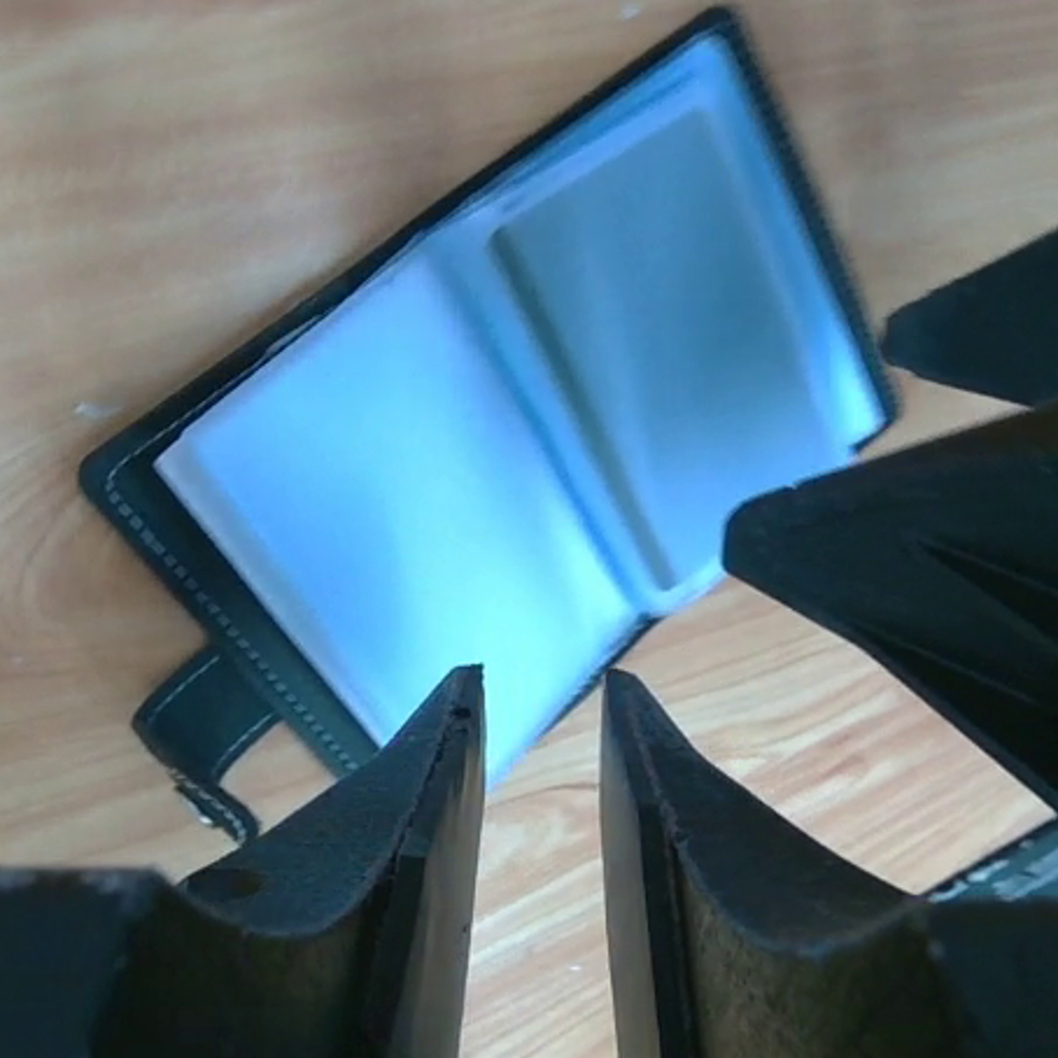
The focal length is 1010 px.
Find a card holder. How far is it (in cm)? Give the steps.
Position in the image: (439, 483)
Edges: (137, 728), (825, 228)
Apparent size = sqrt((825 - 137)**2 + (728 - 228)**2) = 850 px
Real size ~ 17.5 cm
Distance from the camera = focal length * real size / apparent size = 1010 * 17.5 / 850 = 20.8 cm
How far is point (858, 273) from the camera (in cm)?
23.9
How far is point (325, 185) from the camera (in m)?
0.18
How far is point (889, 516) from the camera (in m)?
0.14
